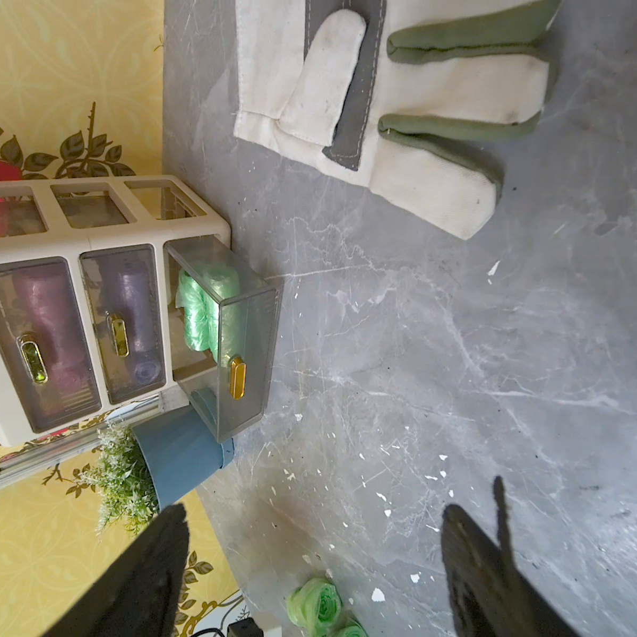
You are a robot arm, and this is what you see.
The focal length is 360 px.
Operator: If the gripper moved right, as seen from its wrist camera, would that carry it toward the gold handle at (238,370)?
[A] yes
[B] no
Robot: [B]
Operator: If the gripper moved a little to the right in this view, would it get closer to the gold handle?
[A] yes
[B] no
Robot: [B]
Operator: Measuring in pixels up from the bottom edge of the photo, is the green roll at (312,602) at a lesser height than the gold handle?
[A] no
[B] yes
Robot: [B]
